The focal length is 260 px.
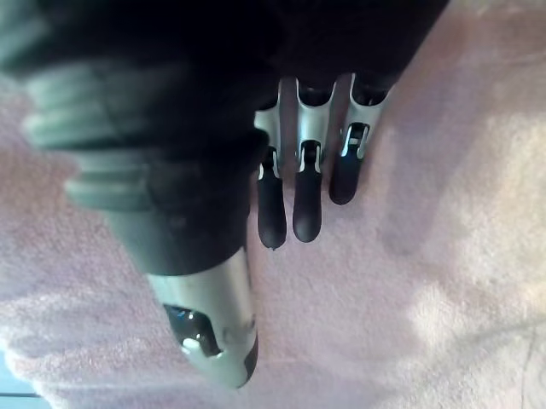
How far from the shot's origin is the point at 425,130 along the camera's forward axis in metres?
0.139

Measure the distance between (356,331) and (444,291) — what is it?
6.5 cm

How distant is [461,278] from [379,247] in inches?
2.33

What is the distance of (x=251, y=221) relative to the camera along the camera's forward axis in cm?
15.2

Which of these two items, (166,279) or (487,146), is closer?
(166,279)

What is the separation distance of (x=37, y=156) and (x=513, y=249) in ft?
0.874

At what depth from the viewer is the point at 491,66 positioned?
0.417 ft

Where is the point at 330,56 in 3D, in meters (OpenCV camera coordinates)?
(0.017, -0.040, 0.066)

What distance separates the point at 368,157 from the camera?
0.469 feet

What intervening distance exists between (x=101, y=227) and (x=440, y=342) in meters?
0.239

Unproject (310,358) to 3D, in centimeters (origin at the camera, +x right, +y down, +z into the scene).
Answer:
(3.4, 11.1, 19.7)

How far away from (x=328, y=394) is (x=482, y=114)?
0.733ft

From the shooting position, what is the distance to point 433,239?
160mm

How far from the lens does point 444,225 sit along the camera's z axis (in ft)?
0.511

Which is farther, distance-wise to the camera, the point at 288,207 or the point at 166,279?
the point at 288,207

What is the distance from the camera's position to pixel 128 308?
0.529 ft

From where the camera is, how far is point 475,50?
124mm

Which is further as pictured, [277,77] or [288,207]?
[288,207]

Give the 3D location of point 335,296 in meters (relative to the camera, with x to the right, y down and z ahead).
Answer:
(0.048, 0.057, 0.175)

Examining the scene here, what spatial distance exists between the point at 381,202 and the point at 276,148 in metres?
0.071

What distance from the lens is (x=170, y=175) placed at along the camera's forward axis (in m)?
0.050

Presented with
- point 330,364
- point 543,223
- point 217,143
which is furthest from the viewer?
point 330,364

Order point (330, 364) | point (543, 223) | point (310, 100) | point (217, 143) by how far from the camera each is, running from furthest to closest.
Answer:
point (330, 364) → point (543, 223) → point (310, 100) → point (217, 143)
